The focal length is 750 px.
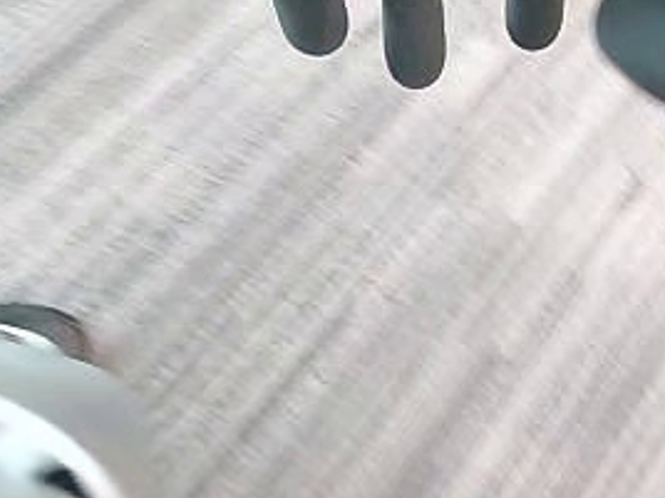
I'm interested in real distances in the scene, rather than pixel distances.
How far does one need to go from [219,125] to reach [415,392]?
9.39 inches

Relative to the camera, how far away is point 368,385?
21.90 inches

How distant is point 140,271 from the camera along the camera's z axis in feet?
1.702

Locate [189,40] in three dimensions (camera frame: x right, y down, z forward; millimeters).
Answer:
(-95, -143, 522)

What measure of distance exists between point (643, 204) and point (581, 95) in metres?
0.111

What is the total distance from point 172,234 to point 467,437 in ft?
0.860

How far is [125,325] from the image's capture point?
51.7cm

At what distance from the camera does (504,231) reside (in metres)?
0.580

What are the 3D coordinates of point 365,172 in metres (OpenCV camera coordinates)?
(0.026, -0.057, 0.552)

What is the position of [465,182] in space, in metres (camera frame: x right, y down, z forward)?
(0.103, -0.052, 0.571)

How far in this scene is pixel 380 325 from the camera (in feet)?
1.828

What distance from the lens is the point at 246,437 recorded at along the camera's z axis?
1.761 ft

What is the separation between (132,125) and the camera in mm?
516

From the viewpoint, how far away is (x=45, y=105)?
504mm

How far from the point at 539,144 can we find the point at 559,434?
233mm

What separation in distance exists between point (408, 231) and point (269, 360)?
0.133 meters

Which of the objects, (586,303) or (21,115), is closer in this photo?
(21,115)

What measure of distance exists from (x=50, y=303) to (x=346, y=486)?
9.07 inches

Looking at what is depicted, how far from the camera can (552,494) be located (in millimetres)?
594
